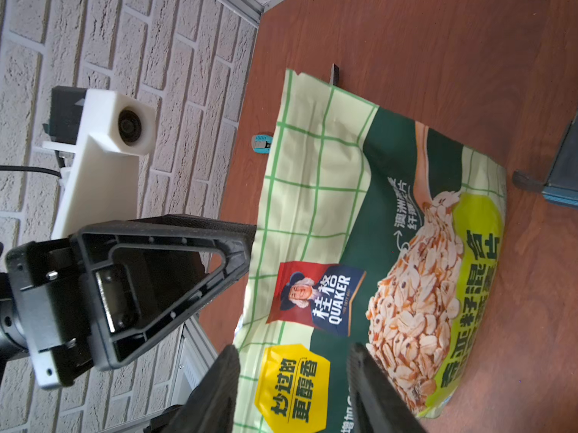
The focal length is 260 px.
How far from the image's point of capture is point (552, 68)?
0.662 feet

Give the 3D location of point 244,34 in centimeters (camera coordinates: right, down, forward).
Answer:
(-11.3, -43.4, 65.4)

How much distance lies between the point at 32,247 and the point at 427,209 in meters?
0.196

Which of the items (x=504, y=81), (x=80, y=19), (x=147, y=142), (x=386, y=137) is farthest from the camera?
(x=80, y=19)

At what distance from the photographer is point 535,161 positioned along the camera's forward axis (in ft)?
0.668

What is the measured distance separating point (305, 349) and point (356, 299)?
0.117ft

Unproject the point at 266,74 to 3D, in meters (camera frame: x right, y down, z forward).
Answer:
(-0.048, -0.286, 0.550)

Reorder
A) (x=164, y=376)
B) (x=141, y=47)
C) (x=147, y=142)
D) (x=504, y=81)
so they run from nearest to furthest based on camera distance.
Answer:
(x=147, y=142)
(x=504, y=81)
(x=141, y=47)
(x=164, y=376)

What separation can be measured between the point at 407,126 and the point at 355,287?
0.079 m

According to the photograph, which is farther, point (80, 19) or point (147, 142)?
point (80, 19)

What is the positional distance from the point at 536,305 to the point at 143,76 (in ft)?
2.275

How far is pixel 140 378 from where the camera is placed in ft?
2.198

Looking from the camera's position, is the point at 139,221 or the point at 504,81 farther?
the point at 504,81

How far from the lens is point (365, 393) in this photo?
7.5 cm

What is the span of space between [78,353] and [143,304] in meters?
0.032

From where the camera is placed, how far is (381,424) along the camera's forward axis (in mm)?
63

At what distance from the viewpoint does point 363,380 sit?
78 millimetres

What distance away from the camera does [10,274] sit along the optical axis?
121 mm

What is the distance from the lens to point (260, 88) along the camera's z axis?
561 millimetres

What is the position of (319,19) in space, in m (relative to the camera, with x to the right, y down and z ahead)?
(0.054, -0.317, 0.437)

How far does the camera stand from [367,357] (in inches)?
3.26

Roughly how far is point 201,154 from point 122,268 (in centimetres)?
55.6

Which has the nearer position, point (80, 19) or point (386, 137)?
point (386, 137)
